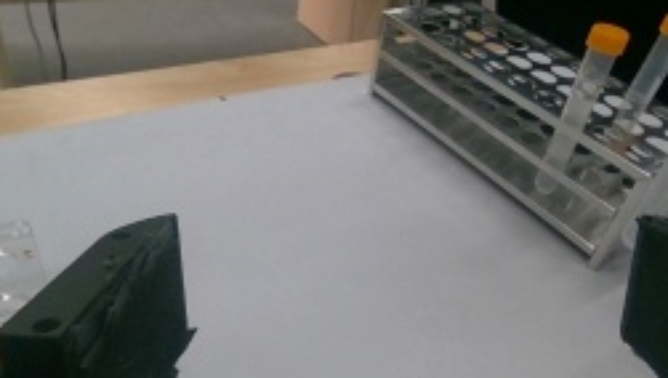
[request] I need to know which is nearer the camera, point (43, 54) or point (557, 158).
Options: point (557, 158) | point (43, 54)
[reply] point (557, 158)
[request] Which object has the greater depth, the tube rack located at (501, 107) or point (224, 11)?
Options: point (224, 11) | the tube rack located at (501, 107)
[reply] point (224, 11)
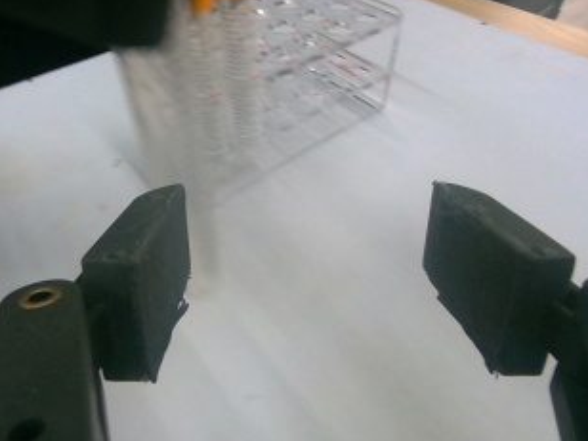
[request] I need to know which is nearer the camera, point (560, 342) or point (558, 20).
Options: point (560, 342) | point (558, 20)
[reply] point (560, 342)
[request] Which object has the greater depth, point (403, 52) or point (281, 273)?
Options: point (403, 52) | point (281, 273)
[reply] point (403, 52)
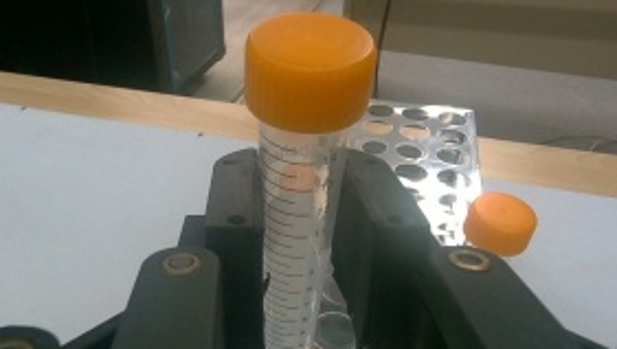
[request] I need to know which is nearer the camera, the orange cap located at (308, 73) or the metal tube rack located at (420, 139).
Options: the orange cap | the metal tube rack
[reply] the orange cap
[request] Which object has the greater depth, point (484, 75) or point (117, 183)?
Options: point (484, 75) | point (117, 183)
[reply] point (484, 75)
